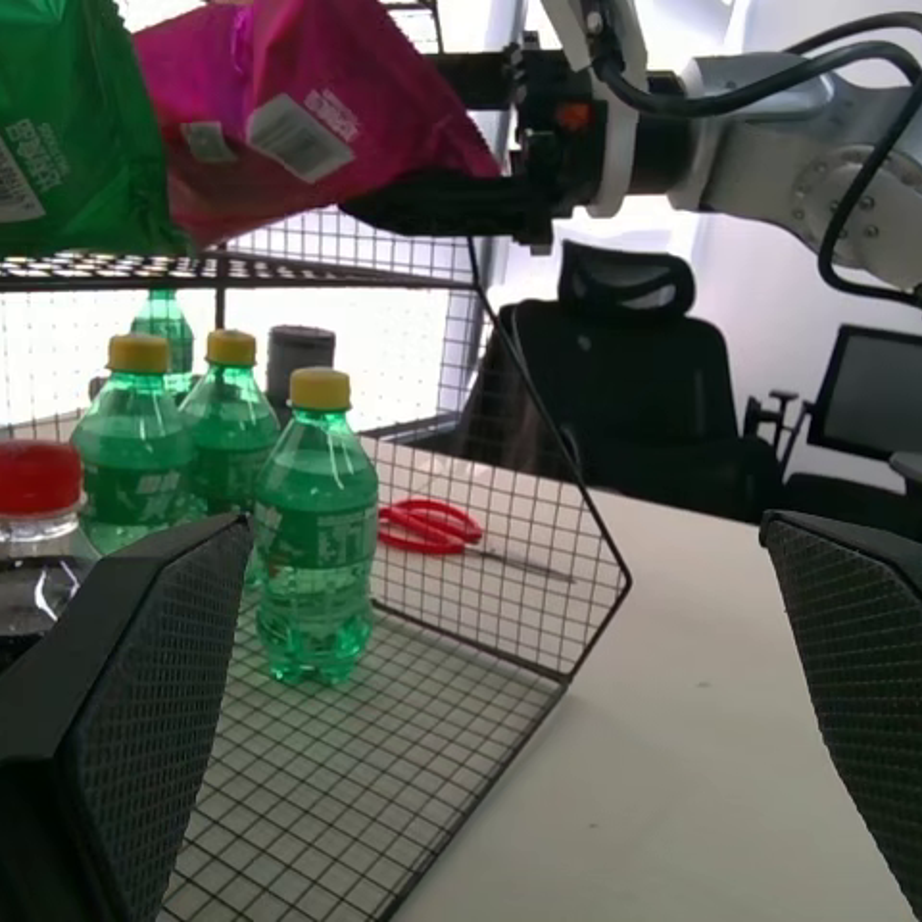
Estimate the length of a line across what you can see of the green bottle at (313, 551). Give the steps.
True size ~ 15.8 cm
Edges: (308, 677), (322, 368)
Size in pixels = sqrt((322 - 308)**2 + (677 - 368)**2) = 309 px
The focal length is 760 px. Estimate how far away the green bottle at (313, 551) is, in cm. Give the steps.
Depth = focal length * true size / size in pixels = 760 * 15.8 / 309 = 38.9 cm
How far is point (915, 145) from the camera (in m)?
0.273
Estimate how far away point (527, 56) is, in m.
0.298
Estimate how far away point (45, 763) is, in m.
0.055
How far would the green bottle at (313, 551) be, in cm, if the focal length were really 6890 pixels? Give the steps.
Depth = focal length * true size / size in pixels = 6890 * 15.8 / 309 = 352.3 cm
